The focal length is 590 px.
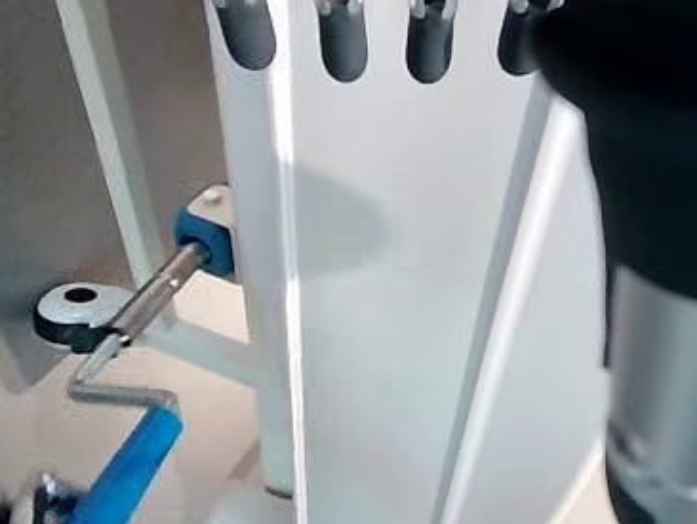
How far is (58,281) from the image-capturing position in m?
0.81

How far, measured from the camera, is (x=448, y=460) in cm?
37.8

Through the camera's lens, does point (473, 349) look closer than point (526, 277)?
No

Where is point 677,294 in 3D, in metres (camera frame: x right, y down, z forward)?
(0.039, 0.004, 0.068)

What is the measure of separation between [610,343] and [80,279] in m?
0.86

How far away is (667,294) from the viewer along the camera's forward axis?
0.226ft

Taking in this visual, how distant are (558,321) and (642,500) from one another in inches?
7.74

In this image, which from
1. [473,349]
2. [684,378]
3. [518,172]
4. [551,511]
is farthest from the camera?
[551,511]

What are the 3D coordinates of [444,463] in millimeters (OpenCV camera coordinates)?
(63, 132, 382)

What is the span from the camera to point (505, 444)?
34.7cm

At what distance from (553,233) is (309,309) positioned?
163 millimetres

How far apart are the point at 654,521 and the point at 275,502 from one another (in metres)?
0.58

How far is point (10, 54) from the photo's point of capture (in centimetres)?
66.1

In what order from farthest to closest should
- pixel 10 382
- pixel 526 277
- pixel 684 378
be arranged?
pixel 10 382 → pixel 526 277 → pixel 684 378

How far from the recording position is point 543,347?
0.962ft

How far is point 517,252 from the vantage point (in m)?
0.27

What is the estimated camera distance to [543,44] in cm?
6.8

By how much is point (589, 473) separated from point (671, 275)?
1.027 feet

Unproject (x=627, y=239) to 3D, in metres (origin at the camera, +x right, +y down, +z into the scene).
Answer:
(0.034, -0.003, 0.070)

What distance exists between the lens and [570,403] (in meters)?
0.31

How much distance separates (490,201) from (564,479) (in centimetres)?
19.1

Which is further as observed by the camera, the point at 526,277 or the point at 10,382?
the point at 10,382
